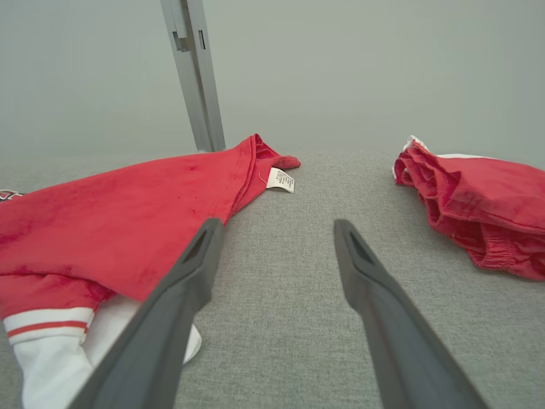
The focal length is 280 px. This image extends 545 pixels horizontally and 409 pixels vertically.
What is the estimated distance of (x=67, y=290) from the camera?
0.17 metres

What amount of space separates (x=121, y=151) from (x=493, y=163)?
2.584 feet

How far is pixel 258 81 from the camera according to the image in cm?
62.7

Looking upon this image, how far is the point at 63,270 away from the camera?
175mm

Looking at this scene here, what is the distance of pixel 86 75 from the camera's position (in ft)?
2.07

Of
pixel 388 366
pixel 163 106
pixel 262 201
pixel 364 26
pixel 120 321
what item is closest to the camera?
pixel 388 366

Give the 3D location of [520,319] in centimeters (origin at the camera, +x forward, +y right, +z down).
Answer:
(17.7, 15.9, 7.4)

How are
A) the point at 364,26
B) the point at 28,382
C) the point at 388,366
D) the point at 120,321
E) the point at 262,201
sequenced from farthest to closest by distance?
the point at 364,26, the point at 262,201, the point at 120,321, the point at 28,382, the point at 388,366

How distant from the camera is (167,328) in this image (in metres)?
0.07

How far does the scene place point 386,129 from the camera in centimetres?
67.9

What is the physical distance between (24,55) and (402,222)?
855 millimetres

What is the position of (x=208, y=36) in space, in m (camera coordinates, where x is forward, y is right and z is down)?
(0.578, -0.135, -0.353)

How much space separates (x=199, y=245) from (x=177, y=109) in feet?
2.16

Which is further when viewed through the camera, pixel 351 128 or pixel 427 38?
pixel 351 128

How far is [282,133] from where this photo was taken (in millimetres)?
698

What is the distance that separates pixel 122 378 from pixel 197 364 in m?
0.12

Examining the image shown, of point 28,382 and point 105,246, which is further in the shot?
point 105,246

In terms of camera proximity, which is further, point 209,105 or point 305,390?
point 209,105

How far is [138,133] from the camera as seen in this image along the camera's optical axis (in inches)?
27.97

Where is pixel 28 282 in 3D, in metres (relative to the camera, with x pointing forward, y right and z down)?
(0.174, -0.159, 0.051)

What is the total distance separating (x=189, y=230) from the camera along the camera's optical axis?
0.698 ft

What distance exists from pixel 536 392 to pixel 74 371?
0.25 meters

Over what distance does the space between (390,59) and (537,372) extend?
23.57 inches
